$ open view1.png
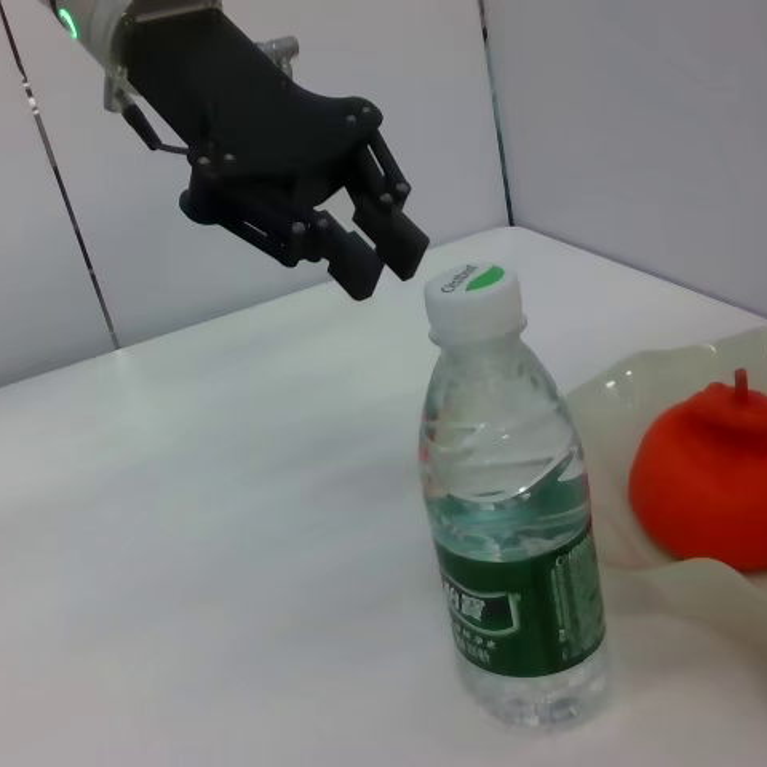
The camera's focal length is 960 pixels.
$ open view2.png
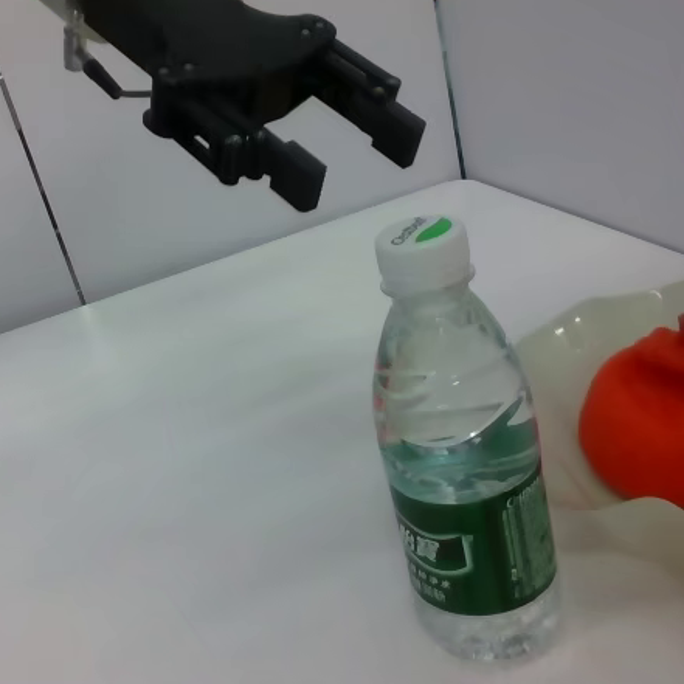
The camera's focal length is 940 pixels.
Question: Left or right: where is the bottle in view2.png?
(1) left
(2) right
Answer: 2

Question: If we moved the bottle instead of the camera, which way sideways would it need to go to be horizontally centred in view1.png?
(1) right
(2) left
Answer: 2

